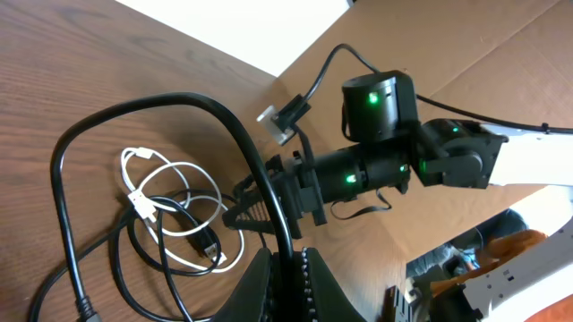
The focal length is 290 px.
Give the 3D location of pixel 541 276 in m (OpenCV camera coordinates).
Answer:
(0.321, 0.147, 0.366)

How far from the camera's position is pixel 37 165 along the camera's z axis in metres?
0.23

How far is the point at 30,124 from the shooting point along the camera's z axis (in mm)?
252

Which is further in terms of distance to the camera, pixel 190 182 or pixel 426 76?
pixel 426 76

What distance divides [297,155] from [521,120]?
82.2cm

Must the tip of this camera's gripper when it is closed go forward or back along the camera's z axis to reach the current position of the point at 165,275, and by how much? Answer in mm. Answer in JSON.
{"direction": "forward", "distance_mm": 158}

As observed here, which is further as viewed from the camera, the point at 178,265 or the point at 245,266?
the point at 245,266

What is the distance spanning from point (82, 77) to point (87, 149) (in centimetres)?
11.0

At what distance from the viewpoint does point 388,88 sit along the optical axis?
278mm

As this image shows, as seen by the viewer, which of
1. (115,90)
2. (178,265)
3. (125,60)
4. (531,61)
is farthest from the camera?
(531,61)

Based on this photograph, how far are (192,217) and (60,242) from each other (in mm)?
121

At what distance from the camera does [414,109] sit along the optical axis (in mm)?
293

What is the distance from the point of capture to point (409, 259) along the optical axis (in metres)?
0.99

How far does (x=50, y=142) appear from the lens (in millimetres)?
256

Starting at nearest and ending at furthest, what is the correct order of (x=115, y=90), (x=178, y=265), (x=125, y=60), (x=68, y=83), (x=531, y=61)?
(x=178, y=265), (x=68, y=83), (x=115, y=90), (x=125, y=60), (x=531, y=61)

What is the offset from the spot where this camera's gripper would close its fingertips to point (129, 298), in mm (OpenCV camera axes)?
(-124, 74, 130)

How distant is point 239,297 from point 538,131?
0.37 metres

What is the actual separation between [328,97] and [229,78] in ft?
1.46

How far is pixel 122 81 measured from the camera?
0.39m

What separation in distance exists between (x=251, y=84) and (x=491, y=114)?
71.9 centimetres

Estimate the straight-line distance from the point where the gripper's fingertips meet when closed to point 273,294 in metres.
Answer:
0.01

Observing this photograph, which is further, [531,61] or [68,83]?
[531,61]

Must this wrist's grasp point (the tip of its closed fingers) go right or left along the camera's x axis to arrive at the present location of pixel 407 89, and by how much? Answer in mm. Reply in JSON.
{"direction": "right", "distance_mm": 118}

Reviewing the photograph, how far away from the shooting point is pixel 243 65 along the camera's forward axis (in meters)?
0.87

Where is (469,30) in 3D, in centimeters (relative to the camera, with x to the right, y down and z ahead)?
(54.3, -39.2, 86.6)

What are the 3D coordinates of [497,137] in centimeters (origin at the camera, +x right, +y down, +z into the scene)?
(20.8, -2.4, 28.8)

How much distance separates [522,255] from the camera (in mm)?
397
